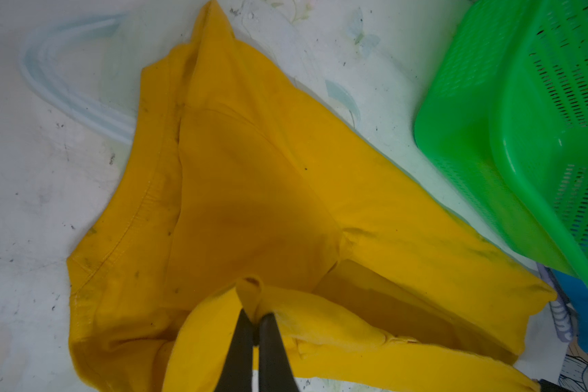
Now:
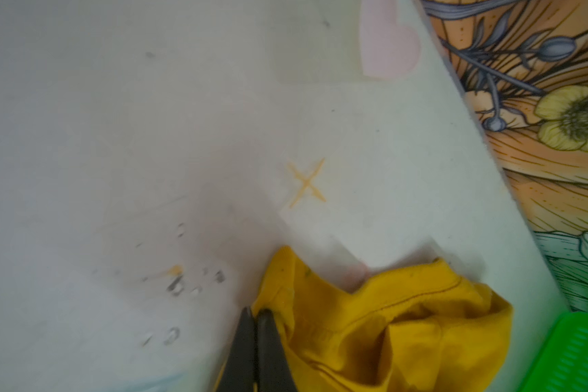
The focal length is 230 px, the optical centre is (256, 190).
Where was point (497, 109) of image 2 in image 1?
out of view
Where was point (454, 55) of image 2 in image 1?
out of view
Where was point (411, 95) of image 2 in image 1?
out of view
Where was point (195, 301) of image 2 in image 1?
out of view
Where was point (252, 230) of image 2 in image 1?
out of view
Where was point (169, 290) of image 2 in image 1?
out of view
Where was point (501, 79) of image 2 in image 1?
out of view
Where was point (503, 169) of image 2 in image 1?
out of view
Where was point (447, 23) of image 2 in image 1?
out of view
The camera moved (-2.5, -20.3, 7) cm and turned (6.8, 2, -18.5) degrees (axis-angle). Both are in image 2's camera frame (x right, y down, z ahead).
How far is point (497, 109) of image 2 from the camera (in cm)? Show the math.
Same point in image 1: out of view, so can't triangulate
Estimated depth ≈ 18.6 cm
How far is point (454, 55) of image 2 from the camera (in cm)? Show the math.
Same point in image 1: out of view, so can't triangulate
Estimated depth ≈ 17.8 cm
